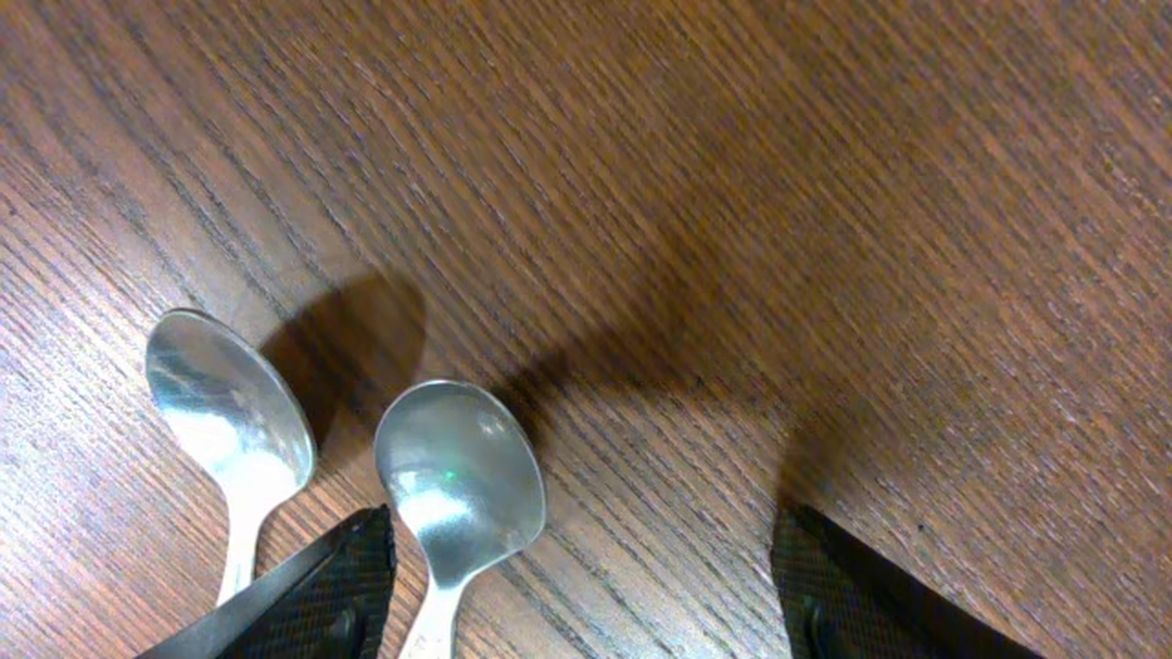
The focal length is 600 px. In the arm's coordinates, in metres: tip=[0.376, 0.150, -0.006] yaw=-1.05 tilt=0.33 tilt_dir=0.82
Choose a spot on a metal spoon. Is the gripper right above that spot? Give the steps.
Metal spoon: at (453, 456)
Spot straight below the gripper: (586, 525)
Error right in the image ≈ -0.019 m
Error up in the image ≈ 0.015 m
Image right, in the arm's axes = (cos(yaw), sin(yaw)) = (cos(-1.05), sin(-1.05)) = (0.498, -0.867)
Image up, in the arm's axes = (-sin(yaw), cos(yaw)) = (0.867, 0.498)
Move = error right · image right + error up · image up = -0.019 · (0.498, -0.867) + 0.015 · (0.867, 0.498) = (0.004, 0.024) m
Target = tip + move = (0.376, 0.150) + (0.004, 0.024) = (0.380, 0.174) m
Distance to move = √(0.004² + 0.024²) = 0.024 m
Lined up (within 0.02 m)? 0.024 ≥ 0.02, so no
